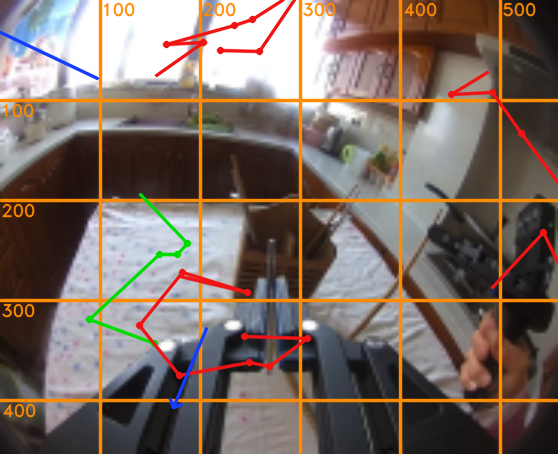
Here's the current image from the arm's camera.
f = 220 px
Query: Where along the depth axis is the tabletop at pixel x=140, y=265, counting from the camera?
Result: 35.6 centimetres
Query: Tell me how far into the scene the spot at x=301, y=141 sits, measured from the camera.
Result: 161.0 centimetres
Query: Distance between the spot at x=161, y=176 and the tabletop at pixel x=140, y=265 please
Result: 101.0 centimetres
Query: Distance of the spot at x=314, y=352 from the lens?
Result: 6.8 centimetres
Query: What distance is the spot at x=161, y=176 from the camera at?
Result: 118.7 centimetres
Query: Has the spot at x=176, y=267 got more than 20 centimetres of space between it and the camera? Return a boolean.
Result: True
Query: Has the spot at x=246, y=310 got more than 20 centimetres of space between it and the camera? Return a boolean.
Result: False
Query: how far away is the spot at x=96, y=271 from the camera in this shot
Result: 30.6 centimetres
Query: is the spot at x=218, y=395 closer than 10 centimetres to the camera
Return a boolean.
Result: True
